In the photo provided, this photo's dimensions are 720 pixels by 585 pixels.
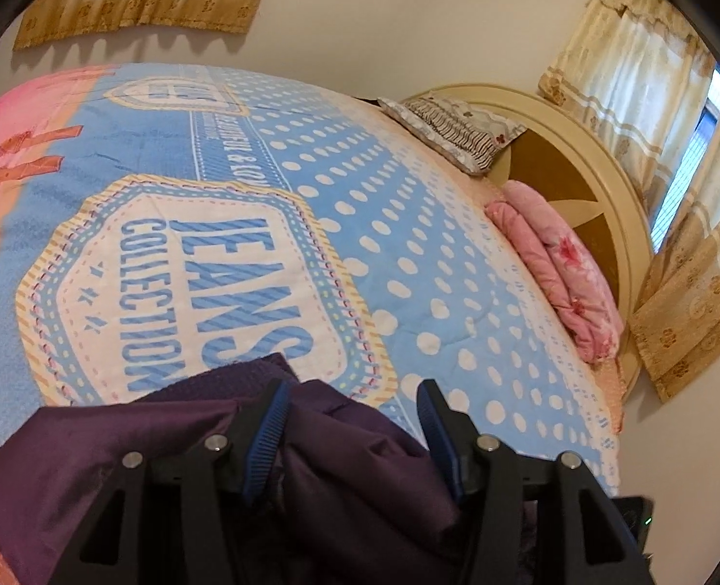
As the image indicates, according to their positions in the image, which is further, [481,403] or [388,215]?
[388,215]

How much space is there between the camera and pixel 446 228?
500 millimetres

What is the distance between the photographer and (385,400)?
0.213 m

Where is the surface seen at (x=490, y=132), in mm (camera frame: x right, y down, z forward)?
(544, -673, 1022)

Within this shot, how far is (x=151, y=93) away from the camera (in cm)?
37.0

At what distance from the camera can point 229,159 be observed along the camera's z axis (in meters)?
0.323

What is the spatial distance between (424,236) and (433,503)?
39.4cm

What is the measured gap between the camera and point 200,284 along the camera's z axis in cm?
19.8

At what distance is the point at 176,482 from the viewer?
52 millimetres

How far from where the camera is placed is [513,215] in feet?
2.293

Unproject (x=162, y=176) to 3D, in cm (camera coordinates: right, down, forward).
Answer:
(-20.7, -12.7, 24.6)

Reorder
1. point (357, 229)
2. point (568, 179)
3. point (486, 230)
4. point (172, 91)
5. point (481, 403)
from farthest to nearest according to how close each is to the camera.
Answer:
1. point (568, 179)
2. point (486, 230)
3. point (172, 91)
4. point (357, 229)
5. point (481, 403)

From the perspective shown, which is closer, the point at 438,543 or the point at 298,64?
the point at 438,543

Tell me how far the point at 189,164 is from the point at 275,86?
1.997 feet

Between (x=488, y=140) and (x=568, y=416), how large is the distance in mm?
1084

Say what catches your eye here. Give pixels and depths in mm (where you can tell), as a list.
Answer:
- large padded garment (358,456): 88 mm
- folded pink blanket (561,271): 594 mm
- patterned pillow (455,125): 1097 mm
- cream headboard (615,188)
- blue polka-dot bedspread (383,233): 369 mm

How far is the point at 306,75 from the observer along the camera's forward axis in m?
1.546

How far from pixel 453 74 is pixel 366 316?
5.348ft
